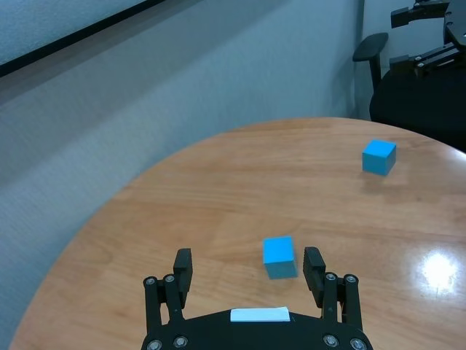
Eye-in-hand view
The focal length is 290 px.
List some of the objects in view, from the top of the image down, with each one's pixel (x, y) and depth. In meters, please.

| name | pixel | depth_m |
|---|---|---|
| black office chair | [425, 94] | 0.998 |
| blue cube | [378, 157] | 0.346 |
| blue cube | [279, 257] | 0.283 |

